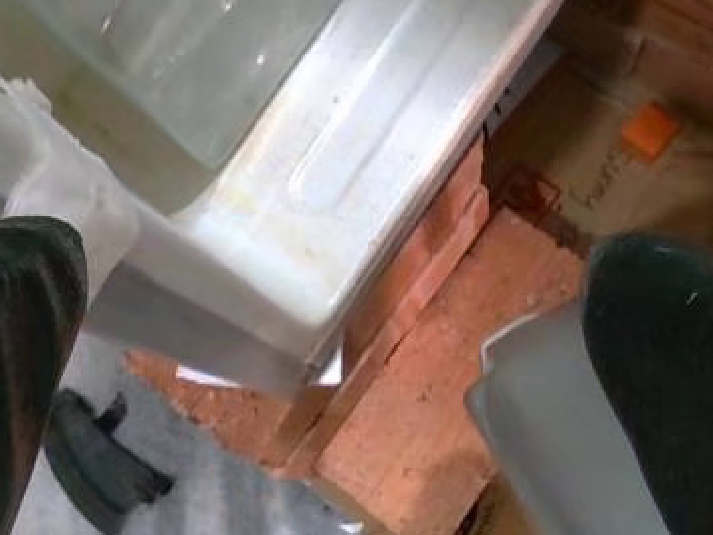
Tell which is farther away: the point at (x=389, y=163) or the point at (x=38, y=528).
The point at (x=38, y=528)

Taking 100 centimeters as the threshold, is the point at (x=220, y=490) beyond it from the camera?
No

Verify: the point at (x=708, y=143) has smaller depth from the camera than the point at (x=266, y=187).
No

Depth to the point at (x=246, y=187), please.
34.4 centimeters

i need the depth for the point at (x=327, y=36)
35.6 centimeters

